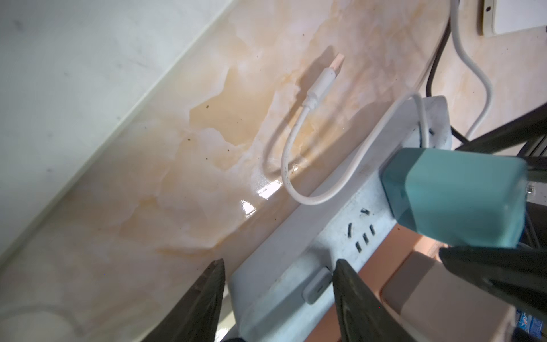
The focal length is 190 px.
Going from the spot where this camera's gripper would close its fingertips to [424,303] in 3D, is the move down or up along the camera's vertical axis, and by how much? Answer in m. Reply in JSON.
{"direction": "down", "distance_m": 0.021}

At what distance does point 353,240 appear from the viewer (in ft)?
0.34

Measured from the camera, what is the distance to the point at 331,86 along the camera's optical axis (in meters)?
0.11

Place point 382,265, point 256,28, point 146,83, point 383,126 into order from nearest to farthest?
point 146,83, point 256,28, point 383,126, point 382,265

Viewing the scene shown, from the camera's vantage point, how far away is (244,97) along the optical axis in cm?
9.0

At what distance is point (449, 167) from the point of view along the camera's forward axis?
8.6 cm

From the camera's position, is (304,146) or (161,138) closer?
(161,138)

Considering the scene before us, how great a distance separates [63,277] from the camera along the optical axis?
0.230 feet

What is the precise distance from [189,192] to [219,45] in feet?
0.20

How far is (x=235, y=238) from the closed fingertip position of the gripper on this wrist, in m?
0.03

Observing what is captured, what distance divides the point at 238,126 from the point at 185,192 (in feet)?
0.12

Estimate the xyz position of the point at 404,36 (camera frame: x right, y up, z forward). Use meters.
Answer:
(0.093, 0.087, 0.136)

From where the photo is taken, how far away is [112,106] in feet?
0.19

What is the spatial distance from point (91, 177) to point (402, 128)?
15.1cm

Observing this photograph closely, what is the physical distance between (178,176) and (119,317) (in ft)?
0.20

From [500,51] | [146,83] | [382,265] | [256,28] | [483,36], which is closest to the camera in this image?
[146,83]

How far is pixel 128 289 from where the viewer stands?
8.1 cm

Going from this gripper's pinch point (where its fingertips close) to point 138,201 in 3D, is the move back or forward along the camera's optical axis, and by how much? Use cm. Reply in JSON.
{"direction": "back", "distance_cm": 1.8}

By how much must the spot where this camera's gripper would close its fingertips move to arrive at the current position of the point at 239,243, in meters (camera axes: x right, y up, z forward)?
(-0.019, 0.012, 0.006)

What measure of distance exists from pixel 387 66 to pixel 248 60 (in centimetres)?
10.3

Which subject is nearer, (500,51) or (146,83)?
(146,83)

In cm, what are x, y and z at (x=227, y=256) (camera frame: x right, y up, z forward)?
(-2.4, -4.4, 9.9)

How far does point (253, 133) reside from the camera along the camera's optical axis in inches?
3.76

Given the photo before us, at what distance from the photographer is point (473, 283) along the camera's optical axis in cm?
8.5

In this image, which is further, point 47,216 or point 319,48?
point 319,48

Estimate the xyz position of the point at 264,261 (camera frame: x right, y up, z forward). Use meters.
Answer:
(-0.005, -0.045, 0.095)

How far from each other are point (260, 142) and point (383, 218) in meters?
0.08
